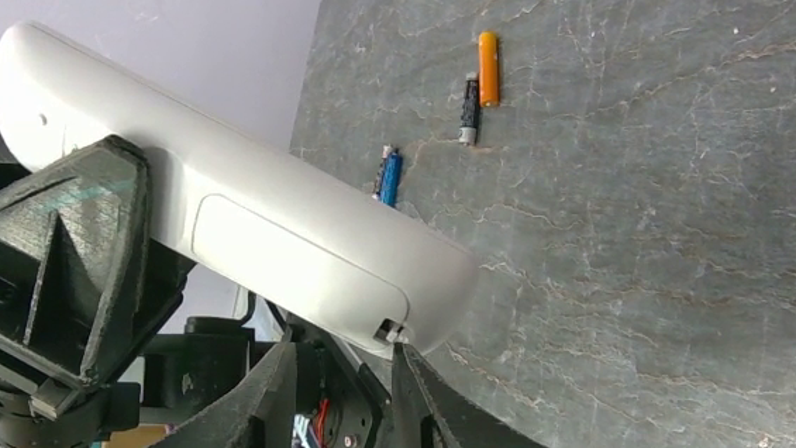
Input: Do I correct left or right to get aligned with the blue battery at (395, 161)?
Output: The answer is right.
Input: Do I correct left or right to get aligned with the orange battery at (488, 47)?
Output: The answer is right.
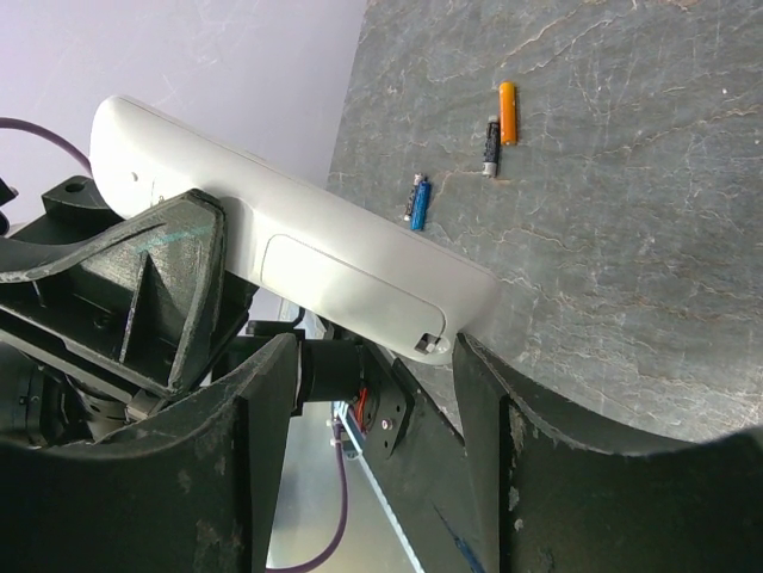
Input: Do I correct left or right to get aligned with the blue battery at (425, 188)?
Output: The answer is right.
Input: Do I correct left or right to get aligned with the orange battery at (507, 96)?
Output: The answer is right.
